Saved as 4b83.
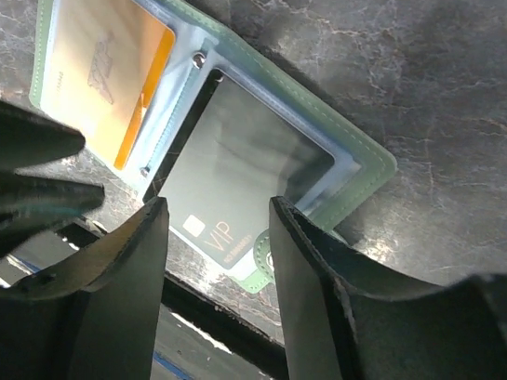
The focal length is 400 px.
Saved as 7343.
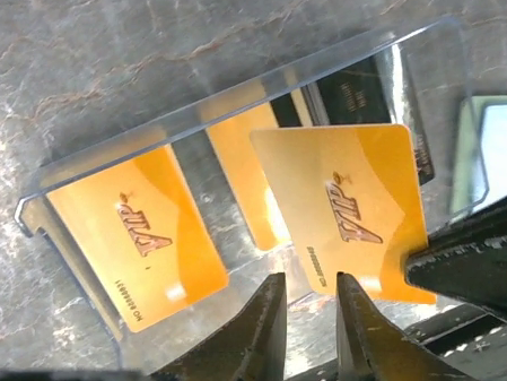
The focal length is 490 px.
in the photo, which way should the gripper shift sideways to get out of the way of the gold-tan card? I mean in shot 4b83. right
